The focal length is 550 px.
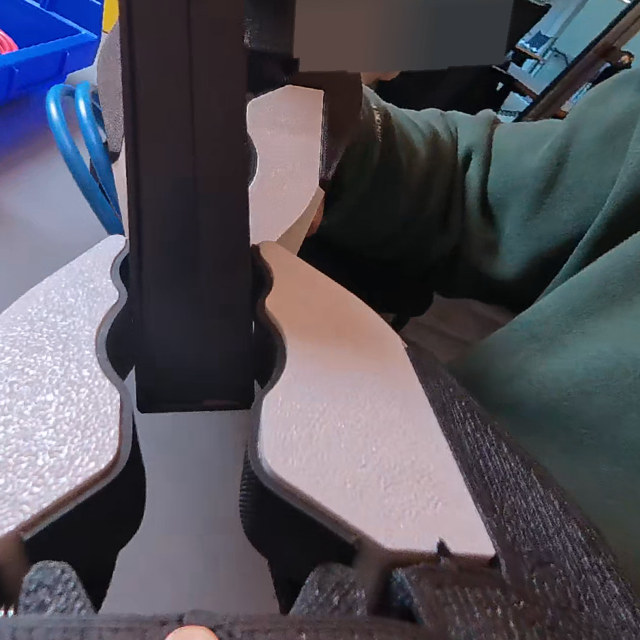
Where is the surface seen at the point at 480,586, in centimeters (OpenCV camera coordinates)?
(1.6, 2.9, 6.8)

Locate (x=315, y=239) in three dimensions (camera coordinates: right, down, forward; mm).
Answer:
(-9, -65, 433)

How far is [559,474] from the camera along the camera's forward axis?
296 mm

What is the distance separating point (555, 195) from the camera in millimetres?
408

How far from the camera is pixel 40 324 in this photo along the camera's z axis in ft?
0.292

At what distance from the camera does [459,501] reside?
0.076 meters

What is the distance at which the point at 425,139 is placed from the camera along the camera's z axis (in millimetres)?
417

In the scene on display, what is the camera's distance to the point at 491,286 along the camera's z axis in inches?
18.04

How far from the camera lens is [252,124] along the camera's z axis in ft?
0.592

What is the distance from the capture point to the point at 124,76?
9.4 centimetres

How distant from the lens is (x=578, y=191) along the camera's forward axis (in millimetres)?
398

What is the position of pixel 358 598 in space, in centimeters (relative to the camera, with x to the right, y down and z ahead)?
(0.3, 2.9, 6.3)
